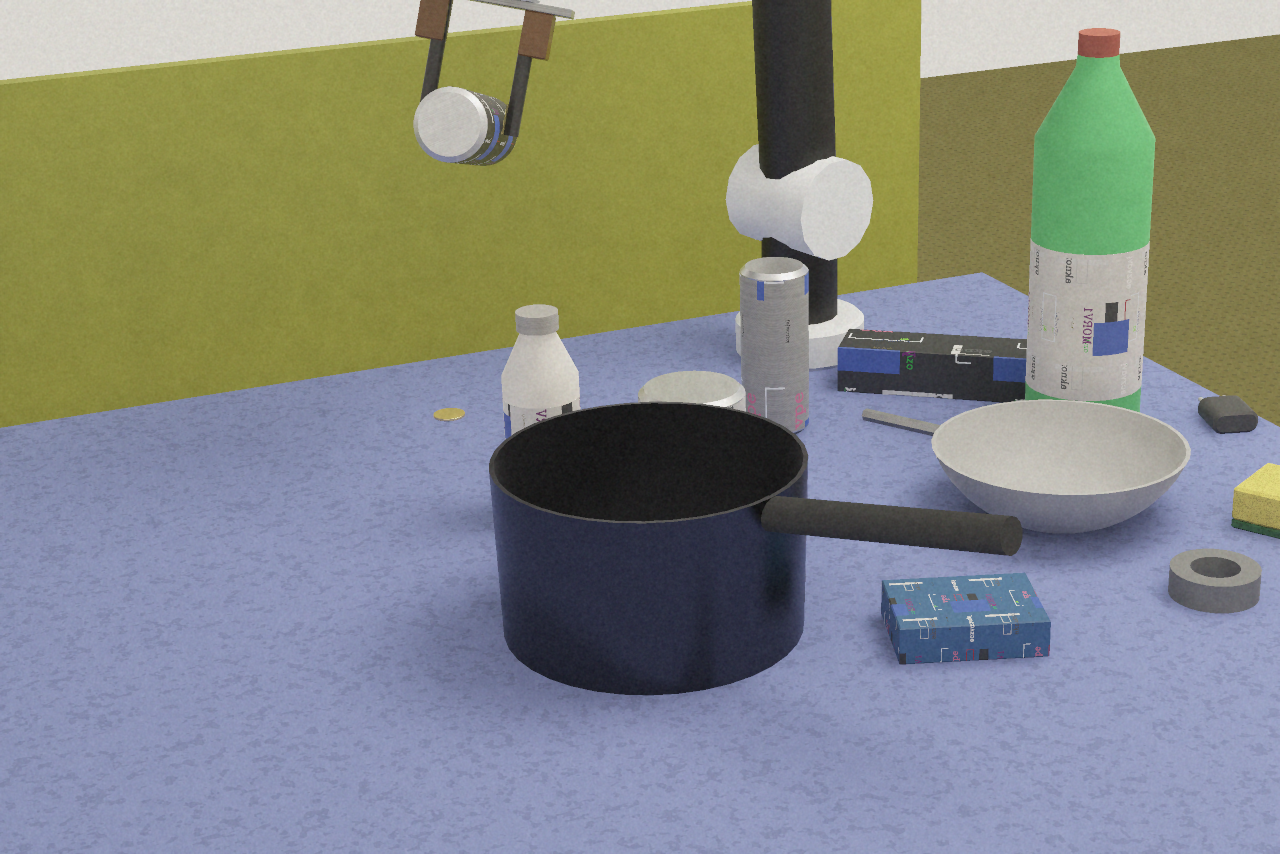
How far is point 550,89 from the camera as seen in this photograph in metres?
1.98

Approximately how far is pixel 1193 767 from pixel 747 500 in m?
0.36

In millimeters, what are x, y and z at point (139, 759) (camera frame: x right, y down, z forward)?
(-290, 193, 1231)

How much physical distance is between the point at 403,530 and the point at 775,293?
338mm

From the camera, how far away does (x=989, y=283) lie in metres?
2.01

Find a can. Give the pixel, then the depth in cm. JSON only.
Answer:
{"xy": [775, 340], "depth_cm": 163.2}

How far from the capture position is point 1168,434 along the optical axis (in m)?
1.52

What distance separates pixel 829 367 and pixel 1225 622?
1.748 feet

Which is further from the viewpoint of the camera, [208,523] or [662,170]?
[662,170]

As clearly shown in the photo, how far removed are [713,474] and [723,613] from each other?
0.572ft

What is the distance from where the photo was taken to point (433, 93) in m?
1.49

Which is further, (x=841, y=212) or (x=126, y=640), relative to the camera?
(x=841, y=212)

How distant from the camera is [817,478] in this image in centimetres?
158.6

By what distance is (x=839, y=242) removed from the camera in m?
1.78

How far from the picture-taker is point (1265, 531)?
57.65 inches

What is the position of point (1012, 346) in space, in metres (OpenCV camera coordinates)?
(0.303, -0.066, 1.729)

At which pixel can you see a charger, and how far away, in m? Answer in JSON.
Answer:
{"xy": [1227, 414], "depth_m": 1.635}

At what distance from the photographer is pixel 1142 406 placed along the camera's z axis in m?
1.70

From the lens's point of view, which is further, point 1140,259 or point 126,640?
point 1140,259
